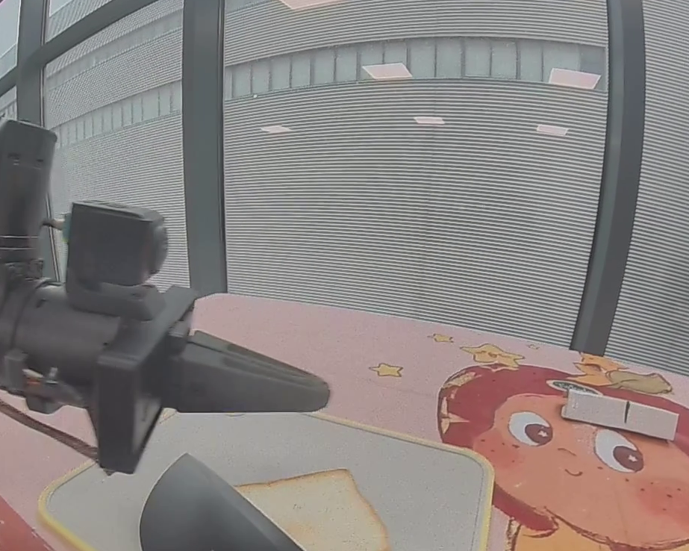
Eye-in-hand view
**Question:** Where along the depth axis is the bread seen at (322, 520), counting from the camera?
**Answer:** 16.9 centimeters

**Question:** Pick the farther one: the point at (234, 278) or the point at (114, 273).
**Answer:** The point at (234, 278)

**Question:** Tell me which of the point at (187, 514) and the point at (587, 383) is more distant from the lens.
**Answer:** The point at (587, 383)

**Question:** the depth at the point at (295, 511)?
**Answer:** 17.5 centimeters

